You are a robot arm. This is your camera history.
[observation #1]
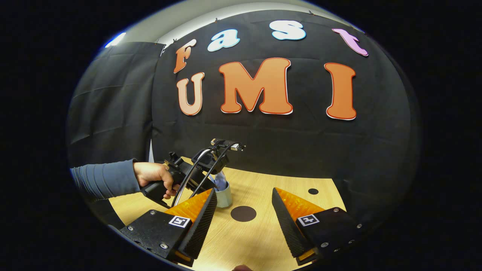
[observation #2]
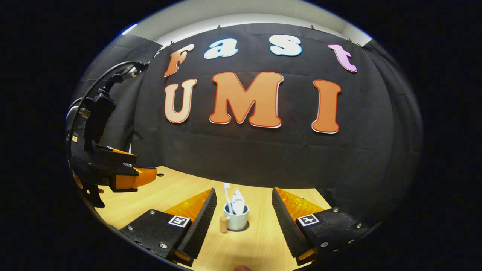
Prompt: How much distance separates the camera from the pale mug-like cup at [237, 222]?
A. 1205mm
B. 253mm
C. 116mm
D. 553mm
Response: B

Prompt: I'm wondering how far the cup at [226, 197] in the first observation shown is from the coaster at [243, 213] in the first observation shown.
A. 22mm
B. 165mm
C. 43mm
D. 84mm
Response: D

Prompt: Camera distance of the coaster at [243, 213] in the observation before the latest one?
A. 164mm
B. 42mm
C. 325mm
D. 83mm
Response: C

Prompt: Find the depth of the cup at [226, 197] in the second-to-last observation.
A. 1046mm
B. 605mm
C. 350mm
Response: C

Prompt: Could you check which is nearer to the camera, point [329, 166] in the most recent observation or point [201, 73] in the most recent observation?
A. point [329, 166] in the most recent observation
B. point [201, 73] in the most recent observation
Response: A

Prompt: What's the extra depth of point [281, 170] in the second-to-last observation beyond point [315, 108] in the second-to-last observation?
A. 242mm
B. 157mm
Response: B

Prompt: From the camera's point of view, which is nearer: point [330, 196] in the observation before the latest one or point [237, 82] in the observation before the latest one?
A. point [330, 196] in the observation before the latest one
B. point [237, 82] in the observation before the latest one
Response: A

